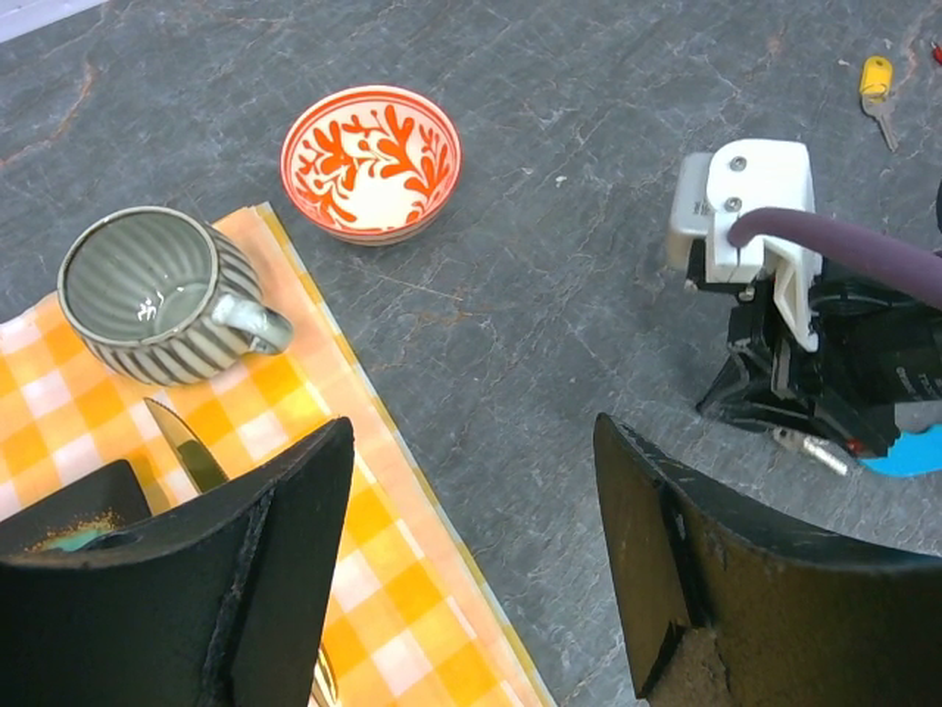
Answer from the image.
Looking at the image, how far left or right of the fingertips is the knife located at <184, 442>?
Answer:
That's 18 cm left.
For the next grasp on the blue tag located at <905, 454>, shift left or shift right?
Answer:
Right!
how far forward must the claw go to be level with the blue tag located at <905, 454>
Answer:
About 10 cm, forward only.
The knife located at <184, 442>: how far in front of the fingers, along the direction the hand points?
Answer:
10 cm forward.
